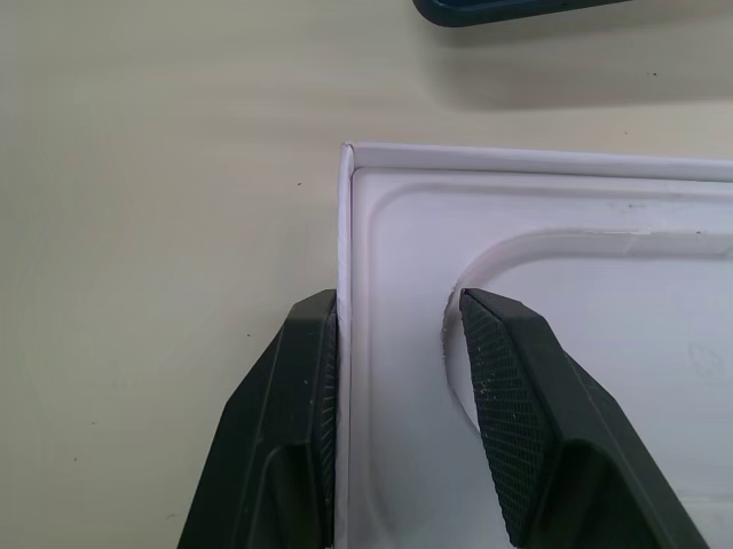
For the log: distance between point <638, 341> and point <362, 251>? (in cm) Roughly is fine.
About 7cm apart.
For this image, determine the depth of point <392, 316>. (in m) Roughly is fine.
Maybe 0.10m.
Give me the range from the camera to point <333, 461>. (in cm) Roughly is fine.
Close to 7cm.
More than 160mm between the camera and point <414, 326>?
no
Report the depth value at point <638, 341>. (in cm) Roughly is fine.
Its depth is about 11cm.
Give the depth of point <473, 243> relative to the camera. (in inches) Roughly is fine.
4in or so.
